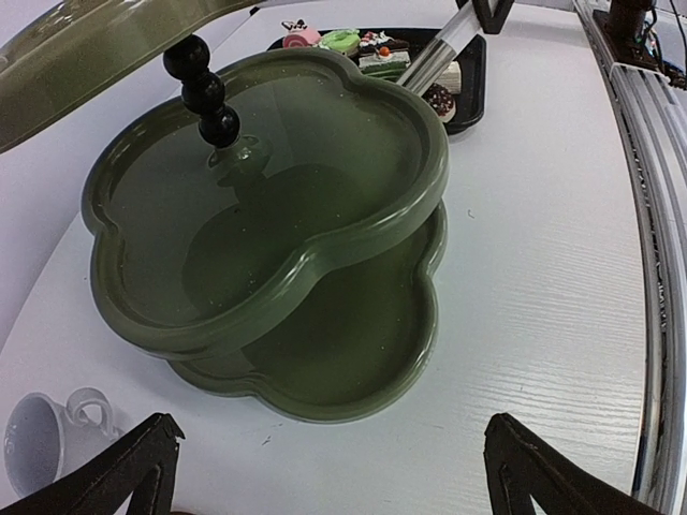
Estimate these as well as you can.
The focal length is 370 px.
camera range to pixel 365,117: 212 mm
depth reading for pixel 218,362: 284 mm
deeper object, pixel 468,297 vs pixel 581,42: pixel 581,42
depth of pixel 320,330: 280 mm
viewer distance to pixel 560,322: 242 mm
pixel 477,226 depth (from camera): 304 mm
